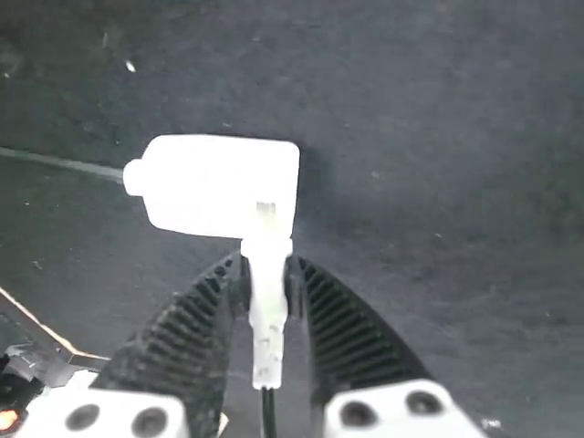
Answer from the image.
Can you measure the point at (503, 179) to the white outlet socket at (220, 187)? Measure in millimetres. 92mm
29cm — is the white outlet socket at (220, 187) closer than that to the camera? yes
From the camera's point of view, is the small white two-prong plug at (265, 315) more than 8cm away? yes
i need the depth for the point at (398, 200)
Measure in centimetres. 14.7cm
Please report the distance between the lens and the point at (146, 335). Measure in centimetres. 9.2cm
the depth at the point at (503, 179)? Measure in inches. 5.4in
